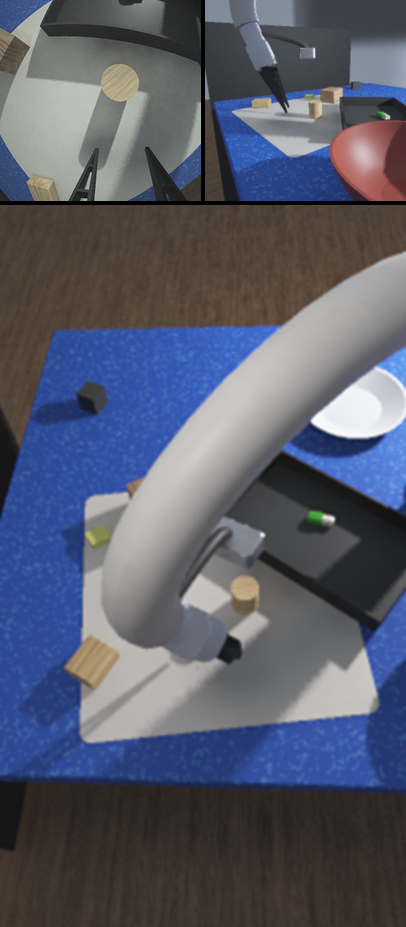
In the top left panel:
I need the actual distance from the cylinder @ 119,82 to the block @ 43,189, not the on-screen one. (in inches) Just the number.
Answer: 6.9
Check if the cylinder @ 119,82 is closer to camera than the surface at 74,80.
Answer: Yes.
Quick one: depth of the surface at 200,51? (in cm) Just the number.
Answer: 10.3
